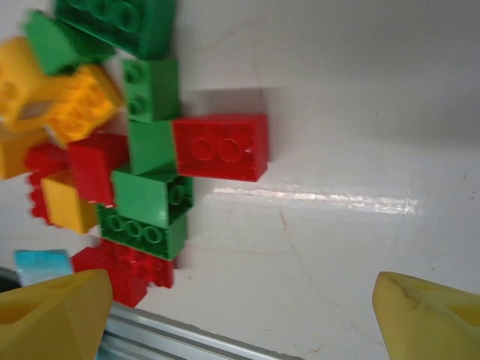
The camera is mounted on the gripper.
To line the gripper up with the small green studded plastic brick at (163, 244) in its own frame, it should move 2 inches to the left and 2 inches down.
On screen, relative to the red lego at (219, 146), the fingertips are lower.
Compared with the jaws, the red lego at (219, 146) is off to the left.
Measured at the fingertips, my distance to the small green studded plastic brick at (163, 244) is 5 inches.
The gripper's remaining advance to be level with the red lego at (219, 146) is 3 inches.
